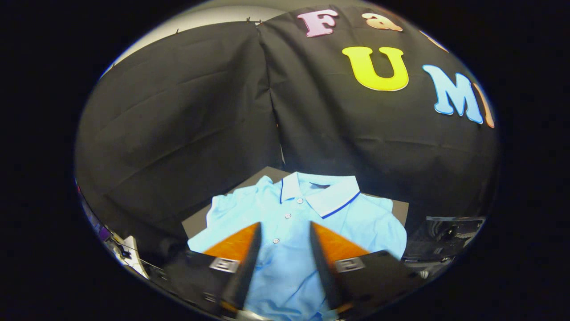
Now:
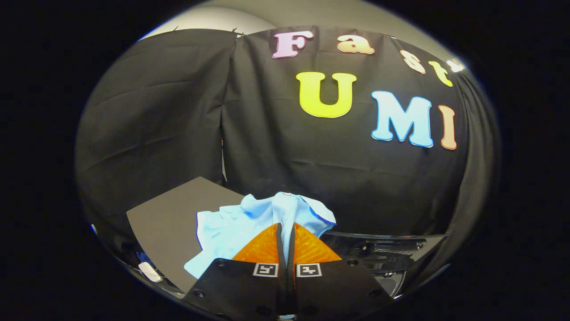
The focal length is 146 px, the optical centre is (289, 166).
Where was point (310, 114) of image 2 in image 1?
[370, 88]
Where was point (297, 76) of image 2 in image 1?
[344, 52]
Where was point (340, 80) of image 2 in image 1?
[389, 53]
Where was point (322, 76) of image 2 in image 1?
[369, 50]
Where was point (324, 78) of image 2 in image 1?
[372, 52]
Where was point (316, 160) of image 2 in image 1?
[384, 137]
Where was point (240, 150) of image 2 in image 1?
[299, 133]
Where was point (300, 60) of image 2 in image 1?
[339, 36]
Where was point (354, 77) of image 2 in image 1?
[400, 51]
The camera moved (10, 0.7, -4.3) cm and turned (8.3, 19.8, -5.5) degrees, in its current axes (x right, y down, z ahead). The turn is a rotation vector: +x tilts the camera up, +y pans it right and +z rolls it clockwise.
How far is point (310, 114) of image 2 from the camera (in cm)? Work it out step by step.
In image 1: (370, 88)
Lens distortion: too large to triangulate
Depth by eye ≈ 73.8 cm
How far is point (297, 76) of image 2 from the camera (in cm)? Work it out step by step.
In image 1: (344, 52)
Lens distortion: too large to triangulate
Depth by eye ≈ 69.0 cm
